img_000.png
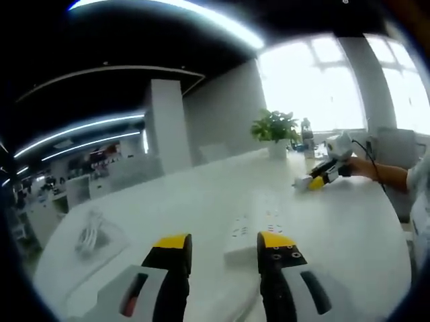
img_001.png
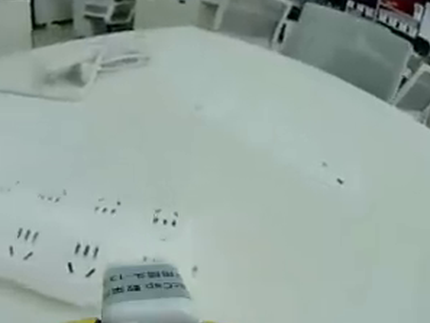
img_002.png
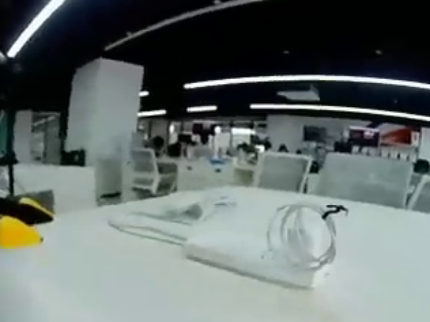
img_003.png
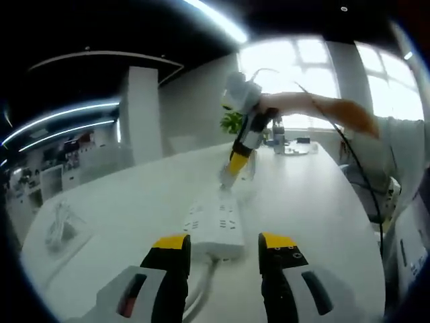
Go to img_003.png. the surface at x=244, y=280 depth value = 120 mm
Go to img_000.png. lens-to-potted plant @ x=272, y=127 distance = 870 mm
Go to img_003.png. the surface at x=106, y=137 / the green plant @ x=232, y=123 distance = 4246 mm
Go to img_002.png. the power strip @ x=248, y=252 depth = 346 mm
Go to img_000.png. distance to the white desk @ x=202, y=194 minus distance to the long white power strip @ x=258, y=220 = 251 mm
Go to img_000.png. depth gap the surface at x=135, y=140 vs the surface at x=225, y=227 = 3651 mm
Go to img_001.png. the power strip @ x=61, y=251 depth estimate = 170 mm
